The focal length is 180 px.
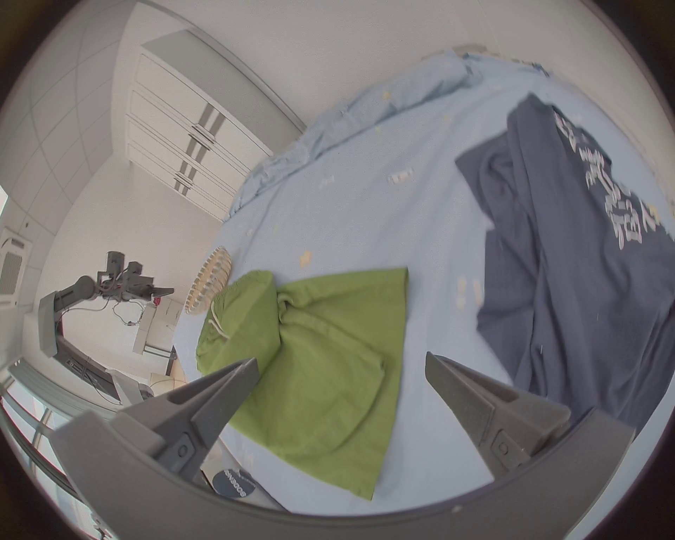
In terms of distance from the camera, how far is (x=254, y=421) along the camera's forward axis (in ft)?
0.676

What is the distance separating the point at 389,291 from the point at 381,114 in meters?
0.570

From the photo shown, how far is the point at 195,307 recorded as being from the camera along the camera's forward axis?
0.484 meters

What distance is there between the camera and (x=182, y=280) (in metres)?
2.395

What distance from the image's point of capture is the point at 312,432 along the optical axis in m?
0.170

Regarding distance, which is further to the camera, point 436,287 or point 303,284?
point 303,284

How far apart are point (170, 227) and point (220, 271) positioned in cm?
245.3

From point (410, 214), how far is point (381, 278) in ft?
0.372

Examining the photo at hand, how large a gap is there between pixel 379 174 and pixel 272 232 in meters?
0.344

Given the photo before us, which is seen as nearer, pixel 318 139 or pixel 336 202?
pixel 336 202

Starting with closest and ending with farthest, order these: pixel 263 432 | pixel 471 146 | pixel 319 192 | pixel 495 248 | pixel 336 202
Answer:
pixel 495 248 → pixel 263 432 → pixel 471 146 → pixel 336 202 → pixel 319 192

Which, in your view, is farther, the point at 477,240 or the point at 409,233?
the point at 409,233

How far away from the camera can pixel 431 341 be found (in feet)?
0.548

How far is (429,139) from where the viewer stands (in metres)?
0.299

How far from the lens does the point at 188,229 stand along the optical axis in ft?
6.877

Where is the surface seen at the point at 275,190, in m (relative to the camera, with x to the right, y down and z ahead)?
(-0.263, -0.346, 0.729)

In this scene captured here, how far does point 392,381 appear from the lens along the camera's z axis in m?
0.165

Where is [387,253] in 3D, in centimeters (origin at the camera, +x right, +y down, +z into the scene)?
(7.1, -2.4, 25.0)

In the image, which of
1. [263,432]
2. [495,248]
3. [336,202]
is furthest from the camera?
[336,202]

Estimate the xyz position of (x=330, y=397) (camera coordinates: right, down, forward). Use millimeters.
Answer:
(-7, 152, 192)

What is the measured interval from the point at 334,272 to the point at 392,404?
0.665ft

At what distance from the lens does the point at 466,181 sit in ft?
0.705

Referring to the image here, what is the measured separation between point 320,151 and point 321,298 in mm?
582
